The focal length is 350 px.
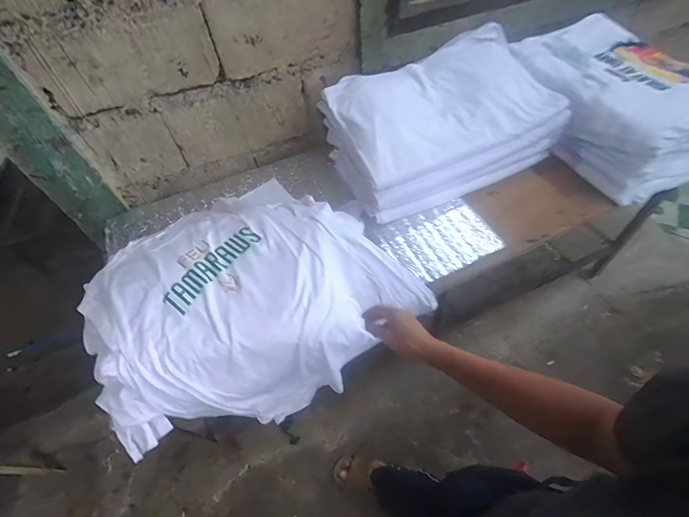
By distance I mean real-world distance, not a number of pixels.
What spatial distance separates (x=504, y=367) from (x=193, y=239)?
726 mm

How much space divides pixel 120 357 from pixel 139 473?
0.868m

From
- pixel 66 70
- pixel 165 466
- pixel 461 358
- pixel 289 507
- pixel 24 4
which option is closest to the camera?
pixel 461 358

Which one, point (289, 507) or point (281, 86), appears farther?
point (289, 507)

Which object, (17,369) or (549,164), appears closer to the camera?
(549,164)

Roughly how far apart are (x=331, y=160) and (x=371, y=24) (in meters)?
0.369

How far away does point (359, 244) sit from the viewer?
81.4 centimetres

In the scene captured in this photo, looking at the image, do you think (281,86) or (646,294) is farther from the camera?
(646,294)

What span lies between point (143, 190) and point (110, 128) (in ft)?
0.675

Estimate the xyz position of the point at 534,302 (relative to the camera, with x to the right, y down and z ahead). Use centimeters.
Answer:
(76.8, 17.7, 140.2)

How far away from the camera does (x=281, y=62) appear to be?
934 millimetres

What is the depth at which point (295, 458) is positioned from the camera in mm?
1169

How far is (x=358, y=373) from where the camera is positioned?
129.7 centimetres

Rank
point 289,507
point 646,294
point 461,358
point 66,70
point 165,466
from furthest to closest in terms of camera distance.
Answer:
point 646,294, point 165,466, point 289,507, point 66,70, point 461,358

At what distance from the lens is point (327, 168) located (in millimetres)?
1080

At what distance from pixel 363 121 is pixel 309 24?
11.87 inches

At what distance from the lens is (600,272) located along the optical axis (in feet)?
4.572

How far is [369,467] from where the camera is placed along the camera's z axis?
1.148 metres

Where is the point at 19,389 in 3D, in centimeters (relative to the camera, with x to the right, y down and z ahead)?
(-143.6, 57.8, 151.0)

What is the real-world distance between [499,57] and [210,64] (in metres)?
0.797

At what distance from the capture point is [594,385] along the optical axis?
125.4cm

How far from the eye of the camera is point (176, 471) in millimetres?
1232

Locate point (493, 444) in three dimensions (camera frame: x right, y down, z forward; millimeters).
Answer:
(504, 628, 1168)
